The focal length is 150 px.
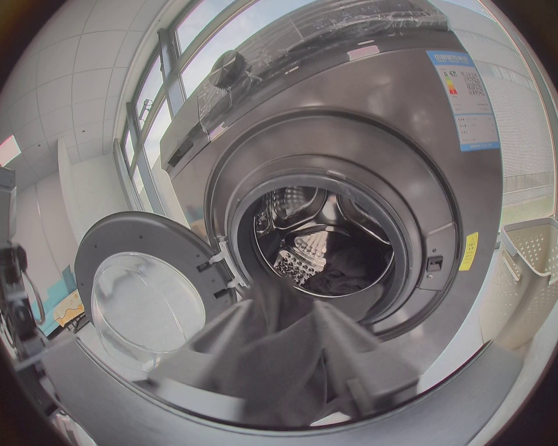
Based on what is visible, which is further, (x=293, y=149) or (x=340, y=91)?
(x=293, y=149)

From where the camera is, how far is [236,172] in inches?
8.99

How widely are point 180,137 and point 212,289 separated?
329 mm

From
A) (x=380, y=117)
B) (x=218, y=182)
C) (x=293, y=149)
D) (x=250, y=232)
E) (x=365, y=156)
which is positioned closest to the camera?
(x=380, y=117)

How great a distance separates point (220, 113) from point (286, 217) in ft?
1.424

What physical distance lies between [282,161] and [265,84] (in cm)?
10.0

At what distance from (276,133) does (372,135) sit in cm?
11.0

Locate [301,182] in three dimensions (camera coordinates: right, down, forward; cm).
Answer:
(2.6, -4.9, 18.5)

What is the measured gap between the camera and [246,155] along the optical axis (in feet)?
0.676

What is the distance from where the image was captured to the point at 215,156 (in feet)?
0.745

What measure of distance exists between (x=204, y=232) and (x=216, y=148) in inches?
8.12

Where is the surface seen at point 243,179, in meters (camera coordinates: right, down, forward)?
(-0.057, -0.066, 0.229)

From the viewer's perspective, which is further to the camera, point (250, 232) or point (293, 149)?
point (250, 232)

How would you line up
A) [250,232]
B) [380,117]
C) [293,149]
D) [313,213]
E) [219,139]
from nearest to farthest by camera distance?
[380,117] → [293,149] → [219,139] → [250,232] → [313,213]

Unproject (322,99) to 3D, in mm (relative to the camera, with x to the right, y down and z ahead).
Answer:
(44, -129, 129)

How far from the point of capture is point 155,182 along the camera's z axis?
1852 millimetres

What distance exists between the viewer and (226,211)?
0.275 meters

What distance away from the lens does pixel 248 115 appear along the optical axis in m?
0.172

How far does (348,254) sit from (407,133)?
0.359m

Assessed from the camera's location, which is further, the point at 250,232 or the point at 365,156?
the point at 250,232

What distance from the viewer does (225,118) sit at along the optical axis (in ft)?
0.611

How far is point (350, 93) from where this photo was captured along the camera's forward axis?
4.51 inches

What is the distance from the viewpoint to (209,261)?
0.995 feet
